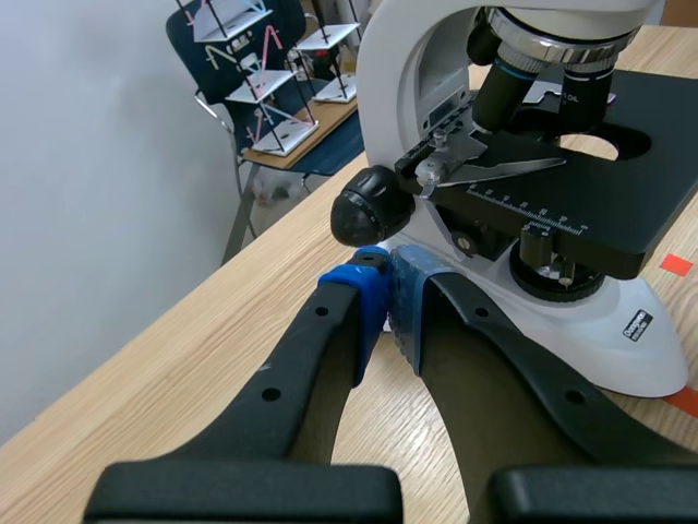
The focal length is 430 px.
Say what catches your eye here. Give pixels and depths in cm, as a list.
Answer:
- crowding objectives (510, 85): 20.0 cm

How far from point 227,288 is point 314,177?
80.6 centimetres

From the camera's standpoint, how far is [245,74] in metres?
1.18

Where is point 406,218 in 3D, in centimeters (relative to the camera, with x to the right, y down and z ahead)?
(4.0, -3.8, 32.3)

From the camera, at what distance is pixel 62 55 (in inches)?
39.71

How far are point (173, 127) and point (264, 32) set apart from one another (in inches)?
16.74

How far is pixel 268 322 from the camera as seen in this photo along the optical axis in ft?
1.46

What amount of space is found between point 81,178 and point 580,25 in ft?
3.91

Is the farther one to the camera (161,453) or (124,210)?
(124,210)

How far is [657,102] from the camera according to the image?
229 millimetres

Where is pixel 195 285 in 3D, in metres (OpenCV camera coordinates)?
(-0.531, 0.053, 1.451)

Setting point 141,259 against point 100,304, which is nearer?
point 100,304

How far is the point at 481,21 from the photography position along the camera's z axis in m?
0.22

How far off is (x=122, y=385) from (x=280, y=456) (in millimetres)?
454

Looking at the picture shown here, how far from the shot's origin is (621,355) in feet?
0.91

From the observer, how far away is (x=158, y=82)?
125.7cm

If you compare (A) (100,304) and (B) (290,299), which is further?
(A) (100,304)

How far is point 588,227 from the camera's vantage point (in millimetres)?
187
